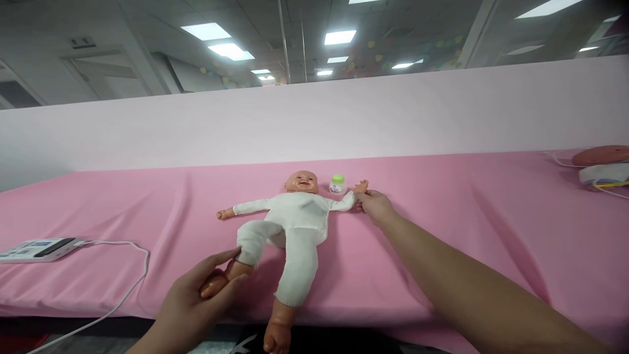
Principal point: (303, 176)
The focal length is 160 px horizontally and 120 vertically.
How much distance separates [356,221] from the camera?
42.1 cm

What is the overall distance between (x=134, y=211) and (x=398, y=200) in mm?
918

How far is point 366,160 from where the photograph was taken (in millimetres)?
820

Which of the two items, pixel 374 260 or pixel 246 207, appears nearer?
pixel 374 260

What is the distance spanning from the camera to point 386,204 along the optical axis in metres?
0.370

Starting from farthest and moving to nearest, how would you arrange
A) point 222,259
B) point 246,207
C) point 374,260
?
point 246,207
point 374,260
point 222,259

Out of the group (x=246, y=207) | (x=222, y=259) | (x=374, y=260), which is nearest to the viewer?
(x=222, y=259)

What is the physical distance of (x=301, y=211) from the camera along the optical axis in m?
0.395

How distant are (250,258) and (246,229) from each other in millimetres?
64

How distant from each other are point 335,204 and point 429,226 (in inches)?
9.72

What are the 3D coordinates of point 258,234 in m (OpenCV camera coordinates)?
(-0.084, 0.142, 0.291)

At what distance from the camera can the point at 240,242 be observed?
0.924 feet

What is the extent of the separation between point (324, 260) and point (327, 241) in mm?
52

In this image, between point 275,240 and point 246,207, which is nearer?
point 275,240

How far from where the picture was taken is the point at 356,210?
0.449 m

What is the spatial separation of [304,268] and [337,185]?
1.079ft

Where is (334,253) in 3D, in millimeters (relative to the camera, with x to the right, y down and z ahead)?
(66, 221, 338)

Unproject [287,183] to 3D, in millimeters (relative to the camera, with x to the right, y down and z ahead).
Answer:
(-56, 30, 516)

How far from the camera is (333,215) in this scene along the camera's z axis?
0.450 metres

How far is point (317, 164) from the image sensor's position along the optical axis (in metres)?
0.859

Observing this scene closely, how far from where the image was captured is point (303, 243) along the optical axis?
0.294m

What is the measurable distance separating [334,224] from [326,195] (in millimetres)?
168
